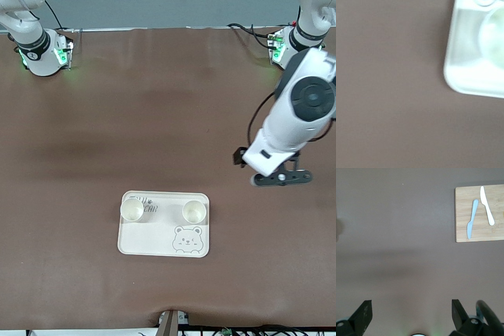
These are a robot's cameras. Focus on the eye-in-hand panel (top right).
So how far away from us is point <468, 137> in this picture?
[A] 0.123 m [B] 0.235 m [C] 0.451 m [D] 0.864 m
C
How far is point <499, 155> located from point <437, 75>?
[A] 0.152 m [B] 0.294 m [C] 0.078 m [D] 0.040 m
A
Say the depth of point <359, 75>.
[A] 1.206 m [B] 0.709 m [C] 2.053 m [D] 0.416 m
D
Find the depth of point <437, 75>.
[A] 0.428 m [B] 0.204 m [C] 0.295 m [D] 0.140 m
A
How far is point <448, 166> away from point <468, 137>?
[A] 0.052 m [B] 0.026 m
A
